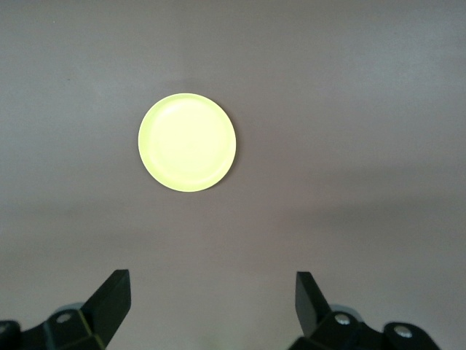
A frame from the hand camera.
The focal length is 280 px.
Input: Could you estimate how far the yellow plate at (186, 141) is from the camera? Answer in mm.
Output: Roughly 545 mm from the viewpoint.
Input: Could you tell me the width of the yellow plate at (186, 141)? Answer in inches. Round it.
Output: Around 7 in across.
